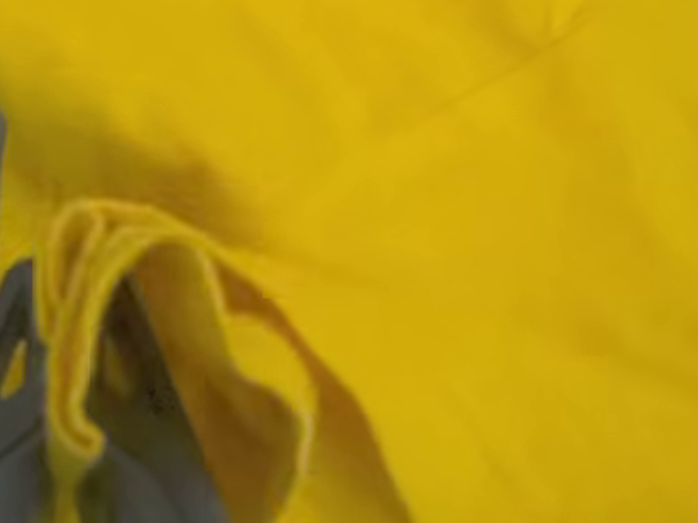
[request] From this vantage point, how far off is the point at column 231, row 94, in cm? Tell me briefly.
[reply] Approximately 13.7 cm.
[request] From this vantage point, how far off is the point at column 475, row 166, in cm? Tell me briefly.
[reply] Approximately 15.8 cm.
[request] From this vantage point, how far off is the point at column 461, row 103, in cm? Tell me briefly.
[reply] Approximately 16.1 cm.
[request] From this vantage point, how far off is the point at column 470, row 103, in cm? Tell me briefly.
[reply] Approximately 16.2 cm.
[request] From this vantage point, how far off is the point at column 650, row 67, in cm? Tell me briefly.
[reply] Approximately 18.5 cm.
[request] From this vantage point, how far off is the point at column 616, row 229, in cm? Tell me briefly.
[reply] Approximately 16.6 cm.
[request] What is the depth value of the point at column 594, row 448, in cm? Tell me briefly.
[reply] 14.4 cm.
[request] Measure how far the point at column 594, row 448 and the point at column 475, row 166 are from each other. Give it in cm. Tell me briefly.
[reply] 4.6 cm
